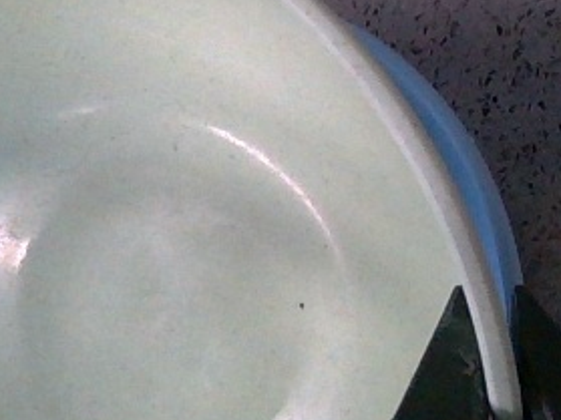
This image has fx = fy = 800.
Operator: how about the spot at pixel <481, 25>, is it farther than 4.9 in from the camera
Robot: Yes.
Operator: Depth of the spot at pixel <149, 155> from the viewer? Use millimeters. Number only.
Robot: 145
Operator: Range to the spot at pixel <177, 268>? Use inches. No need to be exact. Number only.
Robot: 6
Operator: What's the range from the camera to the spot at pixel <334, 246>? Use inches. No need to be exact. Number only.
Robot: 5
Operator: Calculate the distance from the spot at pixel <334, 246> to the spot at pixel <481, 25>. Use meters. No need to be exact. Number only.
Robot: 0.09
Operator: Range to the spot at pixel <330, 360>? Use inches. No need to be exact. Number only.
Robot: 6
